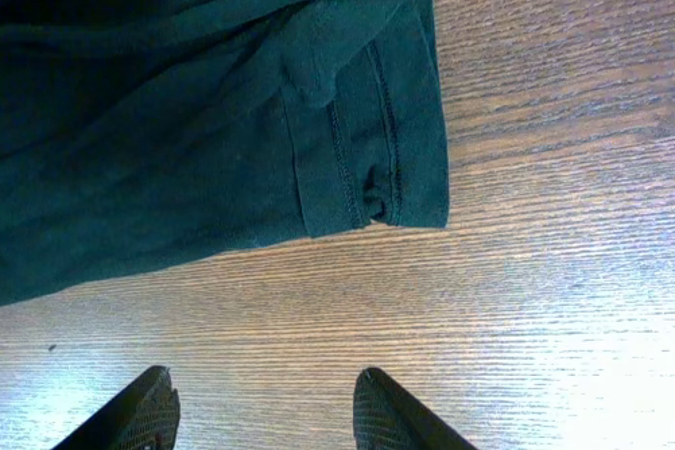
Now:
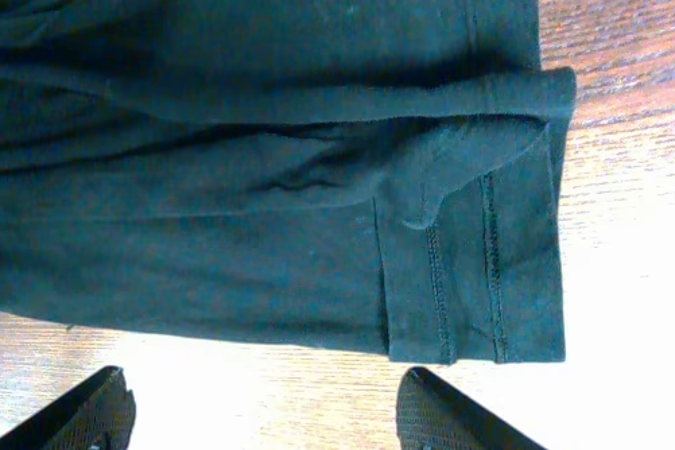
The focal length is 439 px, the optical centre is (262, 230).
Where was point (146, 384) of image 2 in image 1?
hidden
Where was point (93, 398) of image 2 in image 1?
on the gripper
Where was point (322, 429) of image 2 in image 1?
[297, 438]
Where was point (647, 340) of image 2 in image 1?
[582, 342]
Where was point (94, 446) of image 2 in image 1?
on the gripper
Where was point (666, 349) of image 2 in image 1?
[598, 350]
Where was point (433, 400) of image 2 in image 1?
on the gripper
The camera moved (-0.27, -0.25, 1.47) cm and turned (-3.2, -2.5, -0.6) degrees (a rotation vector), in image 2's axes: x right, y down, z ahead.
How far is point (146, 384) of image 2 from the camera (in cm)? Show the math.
Same point in image 1: hidden, so can't triangulate
Estimated depth ≈ 24.7 cm
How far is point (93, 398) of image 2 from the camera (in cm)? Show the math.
Same point in image 1: it moves with the camera, so can't triangulate
Estimated depth ≈ 7.8 cm
